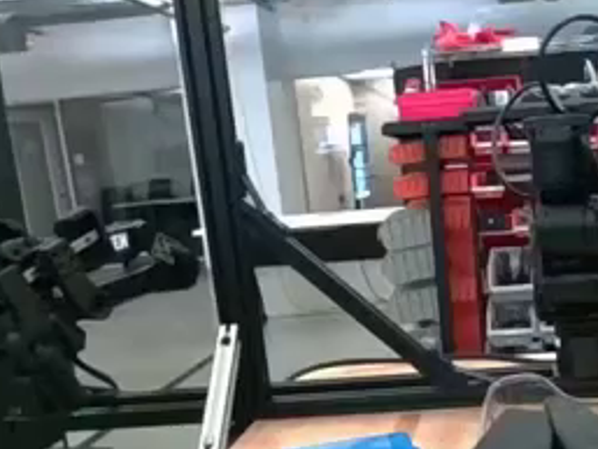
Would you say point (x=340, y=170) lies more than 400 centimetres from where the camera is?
yes
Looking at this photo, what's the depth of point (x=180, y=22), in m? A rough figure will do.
0.81 metres
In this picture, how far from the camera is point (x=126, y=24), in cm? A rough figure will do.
582 centimetres
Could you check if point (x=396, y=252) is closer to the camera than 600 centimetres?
yes
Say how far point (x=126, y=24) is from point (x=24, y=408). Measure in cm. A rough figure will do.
521 centimetres
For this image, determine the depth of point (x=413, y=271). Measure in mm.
2774 millimetres
